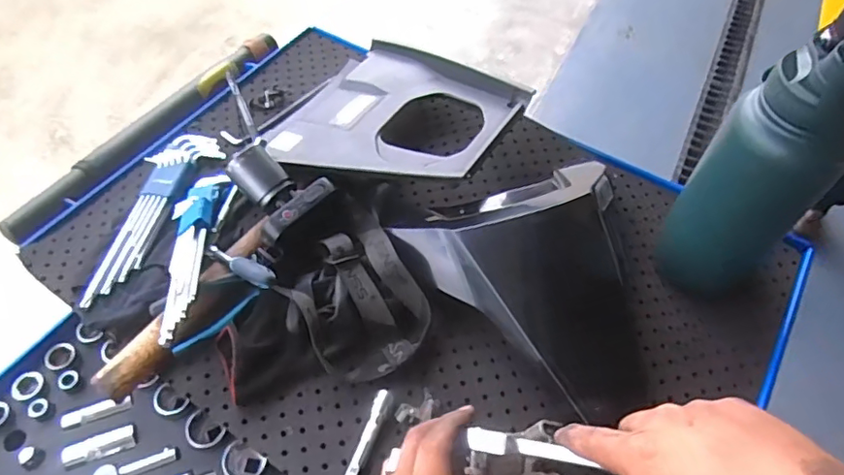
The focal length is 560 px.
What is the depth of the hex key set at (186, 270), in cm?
53.1
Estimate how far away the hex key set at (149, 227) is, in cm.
59.0
